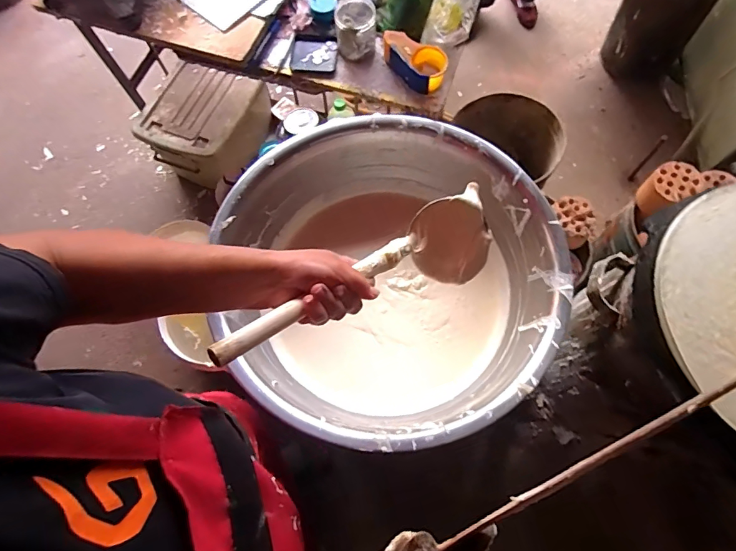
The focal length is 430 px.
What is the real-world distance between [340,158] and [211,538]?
26.71 inches

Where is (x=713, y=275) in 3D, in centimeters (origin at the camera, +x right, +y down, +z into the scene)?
(45.4, 0.0, 56.5)

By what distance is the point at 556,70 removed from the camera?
1741 millimetres

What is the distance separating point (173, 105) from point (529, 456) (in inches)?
61.73

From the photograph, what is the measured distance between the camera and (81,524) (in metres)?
0.223

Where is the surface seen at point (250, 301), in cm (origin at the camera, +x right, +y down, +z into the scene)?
(-11.5, 2.6, 42.0)

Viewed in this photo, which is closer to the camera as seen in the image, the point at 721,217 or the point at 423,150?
the point at 721,217

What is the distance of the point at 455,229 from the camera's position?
20.30 inches

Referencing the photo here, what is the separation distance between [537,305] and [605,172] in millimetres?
1231

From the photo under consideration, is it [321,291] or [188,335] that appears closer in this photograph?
[321,291]

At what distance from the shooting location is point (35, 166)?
1.714m

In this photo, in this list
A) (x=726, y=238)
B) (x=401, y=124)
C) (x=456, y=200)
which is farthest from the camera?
(x=401, y=124)

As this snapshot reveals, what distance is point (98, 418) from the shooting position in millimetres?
245

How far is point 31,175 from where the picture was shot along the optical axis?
1.712 metres

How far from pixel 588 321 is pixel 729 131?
118.8 centimetres

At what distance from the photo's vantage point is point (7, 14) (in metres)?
1.988

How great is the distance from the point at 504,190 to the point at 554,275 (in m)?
0.182

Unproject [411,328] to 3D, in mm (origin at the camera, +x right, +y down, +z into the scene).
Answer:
(80, 97, 789)

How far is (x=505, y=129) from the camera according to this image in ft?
3.961

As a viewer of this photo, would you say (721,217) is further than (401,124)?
No

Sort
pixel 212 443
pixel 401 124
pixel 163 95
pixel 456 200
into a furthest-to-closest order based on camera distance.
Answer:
pixel 163 95
pixel 401 124
pixel 456 200
pixel 212 443

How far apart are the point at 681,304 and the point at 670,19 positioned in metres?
1.613

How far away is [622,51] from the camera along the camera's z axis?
173.1 centimetres
